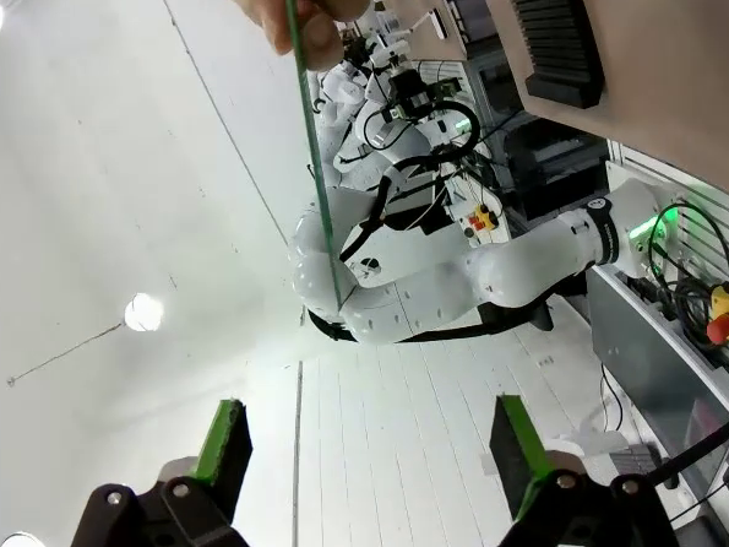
Find the distance between the point at (391,6) and the camera. (in m) Answer in JSON.
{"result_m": 2.16}
Find the distance between the point at (43,129) and the camera. (in m) Answer in JSON.
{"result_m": 4.17}
Find the distance between the point at (542,350) and the camera. (in m) Answer in JSON.
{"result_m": 3.33}
Find the distance between the point at (94,458) and the camera. (in m) Answer in JSON.
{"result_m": 4.11}
Find the distance between the point at (611,439) and the camera. (in m) Answer in JSON.
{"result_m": 0.93}
Find the distance between the point at (77,228) and the camera. (in m) Answer in JSON.
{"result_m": 4.88}
The point at (515,133) — depth in m? Answer in JSON.
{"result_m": 1.78}
